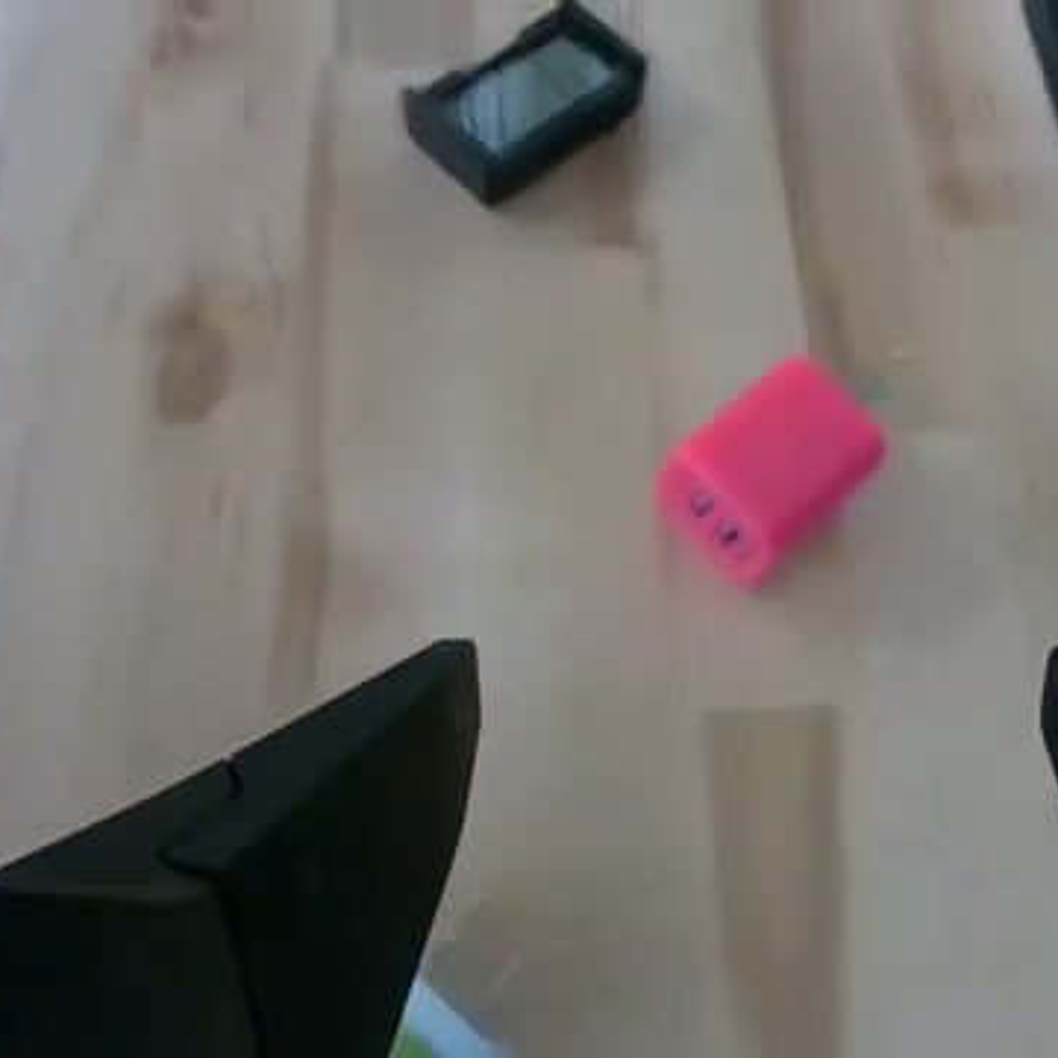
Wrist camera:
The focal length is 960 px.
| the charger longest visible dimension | 0.049 m |
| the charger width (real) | 0.033 m |
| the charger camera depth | 0.203 m |
